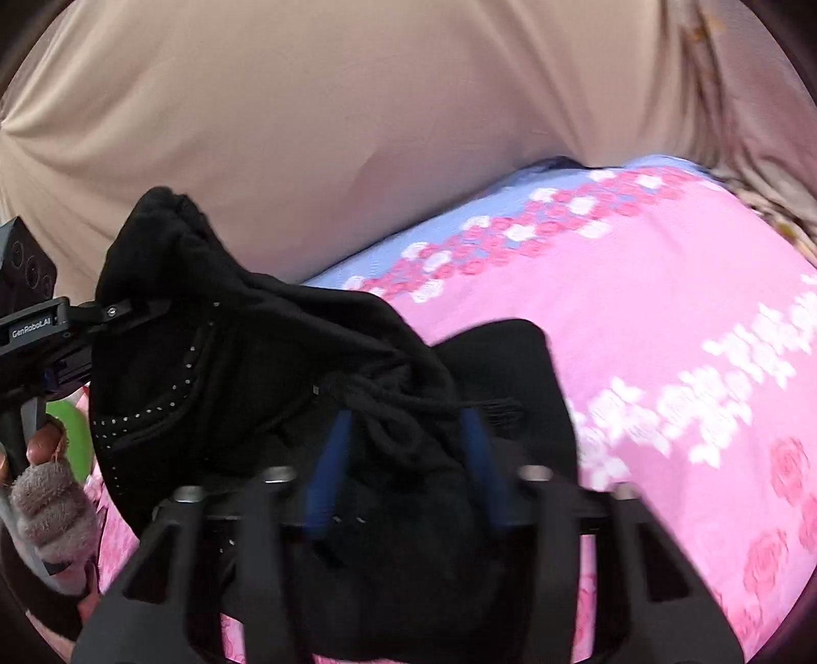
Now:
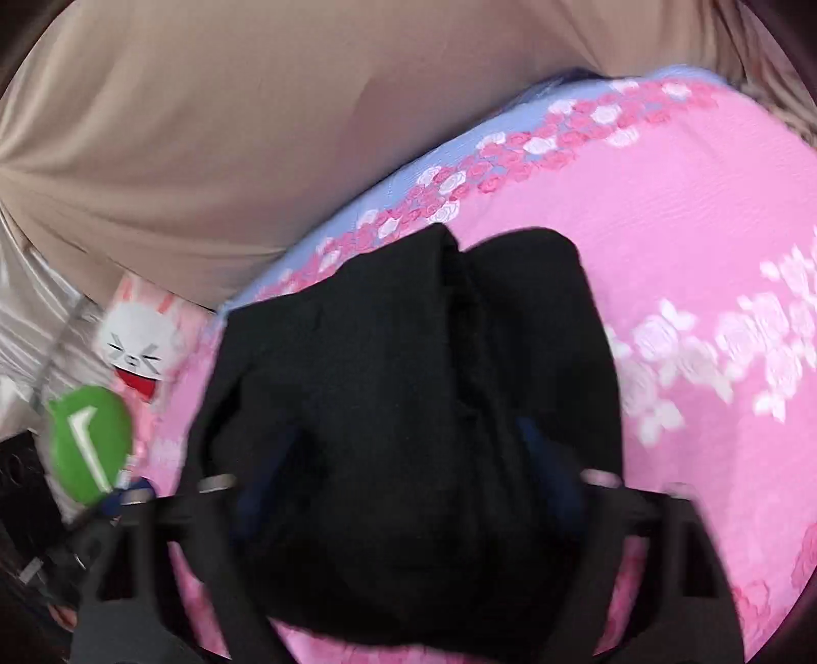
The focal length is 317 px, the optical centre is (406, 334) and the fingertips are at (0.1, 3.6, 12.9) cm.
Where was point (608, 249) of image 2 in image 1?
[573, 333]
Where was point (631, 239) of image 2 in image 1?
[593, 325]
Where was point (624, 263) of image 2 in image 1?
[585, 346]
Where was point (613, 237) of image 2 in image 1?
[578, 323]
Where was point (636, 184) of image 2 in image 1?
[601, 274]
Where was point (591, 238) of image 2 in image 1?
[558, 323]
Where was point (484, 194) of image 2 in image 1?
[466, 276]
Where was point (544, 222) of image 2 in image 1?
[518, 308]
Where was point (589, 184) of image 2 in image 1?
[560, 273]
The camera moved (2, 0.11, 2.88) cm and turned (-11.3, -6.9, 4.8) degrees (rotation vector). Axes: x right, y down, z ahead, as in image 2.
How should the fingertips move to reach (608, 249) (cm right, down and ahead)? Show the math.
Match in image 1: (573, 333)
Lens distortion: too large to triangulate
Estimated depth: about 15.8 cm
Right of the camera: about 12.3 cm
Down from the camera: about -5.2 cm
Offset = (right, down, depth) - fingertips = (12.3, -5.2, 15.8) - (0.1, 3.6, 12.9) = (12.2, -8.8, 2.9) cm
Between the fingers? no
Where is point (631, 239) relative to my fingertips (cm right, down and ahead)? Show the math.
Match in image 1: (593, 325)
Lens distortion: too large to triangulate
Estimated depth: about 15.0 cm
Right of the camera: about 13.7 cm
Down from the camera: about -5.8 cm
Offset = (right, down, depth) - fingertips = (13.7, -5.8, 15.0) - (0.1, 3.6, 12.9) = (13.6, -9.4, 2.1) cm
Between the fingers? no
